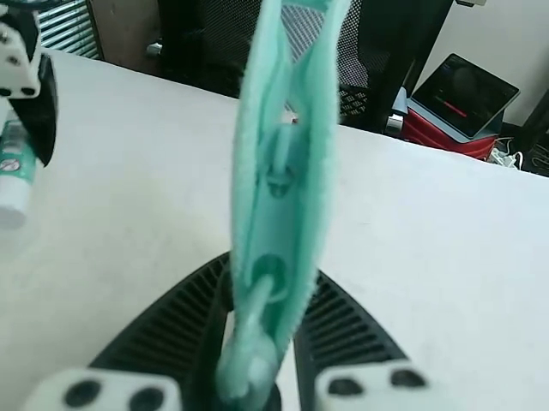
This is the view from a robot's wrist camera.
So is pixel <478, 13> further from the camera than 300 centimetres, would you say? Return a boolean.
False
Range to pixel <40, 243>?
Approximately 27.9 centimetres
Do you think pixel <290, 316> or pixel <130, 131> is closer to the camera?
Pixel <290, 316>
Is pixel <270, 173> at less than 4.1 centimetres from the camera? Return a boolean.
False
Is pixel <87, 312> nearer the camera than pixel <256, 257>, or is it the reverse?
Pixel <256, 257>
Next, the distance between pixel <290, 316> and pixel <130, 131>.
Approximately 35.1 centimetres
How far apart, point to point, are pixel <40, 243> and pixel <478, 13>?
Approximately 204.4 centimetres
